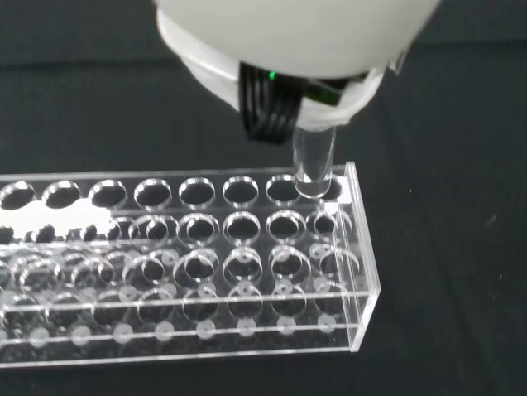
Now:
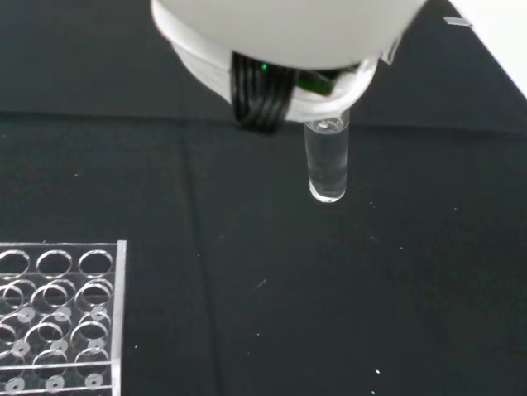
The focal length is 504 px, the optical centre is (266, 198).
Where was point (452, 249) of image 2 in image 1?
out of view
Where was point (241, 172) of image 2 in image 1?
[442, 101]
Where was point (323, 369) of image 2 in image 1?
out of view
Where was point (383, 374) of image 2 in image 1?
out of view
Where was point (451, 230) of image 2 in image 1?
out of view
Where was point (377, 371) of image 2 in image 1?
out of view
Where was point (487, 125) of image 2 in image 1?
out of view
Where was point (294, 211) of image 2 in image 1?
[515, 140]
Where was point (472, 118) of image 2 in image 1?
out of view
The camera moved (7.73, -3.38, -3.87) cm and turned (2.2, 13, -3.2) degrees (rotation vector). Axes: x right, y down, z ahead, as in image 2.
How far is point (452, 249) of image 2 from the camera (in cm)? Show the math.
In image 1: out of view, so can't triangulate
Estimated depth ≈ 49.8 cm
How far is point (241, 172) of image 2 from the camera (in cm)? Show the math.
In image 1: (442, 101)
Lens distortion: small
With the camera's turn undone = (442, 101) rotated by (-2.2, -13, 3.2) degrees = (325, 132)
Disparity in x = 325 - 241 = 84 px
Pixels from centre = 325 - 266 = 59 px
Depth = (focal length · move right - pixels from centre · move ahead) / disparity = (504 · 7.73 - 59 · (-3.87)) / 84 = (3895.92 - (-228.33)) / 84 = 4124.25 / 84 = 49.1 cm
